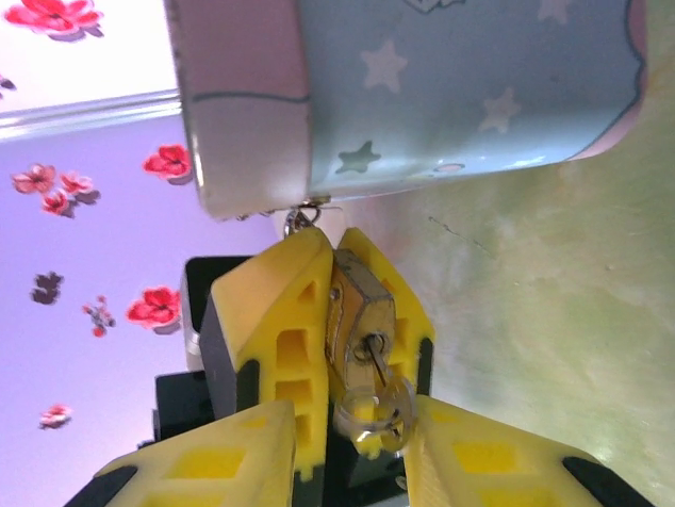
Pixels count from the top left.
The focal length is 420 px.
**Question:** Would you say the spot at (396,232) is behind the brass padlock at (362,310), depth-wise, from the camera's view?
**Answer:** Yes.

**Question:** For this image, determine the depth of the small key at (381,374). Answer in a sentence.
**Answer:** The camera depth at the small key at (381,374) is 10.0 centimetres.

**Question:** Depth to the spot at (71,475), please. Answer in a sentence.
**Answer:** The camera sees the spot at (71,475) at a depth of 64.2 centimetres.

**Question:** What is the distance between the camera and the spot at (458,371)? Answer in a sentence.
**Answer:** The camera is separated from the spot at (458,371) by 18.5 centimetres.

**Question:** Please compare the spot at (4,145) and the spot at (421,246) and say which is nearer to the camera. Answer in a sentence.
**Answer:** Looking at the spot at (4,145) and the spot at (421,246), the camera sits closer to the spot at (421,246).

**Question:** From the camera, how far is the spot at (95,371)? Tell me briefly.
**Answer:** The depth of the spot at (95,371) is 68.3 centimetres.

**Question:** camera to the spot at (287,349) distance pls
Answer in a sentence.
**Answer:** The distance from the camera to the spot at (287,349) is 10.6 centimetres.

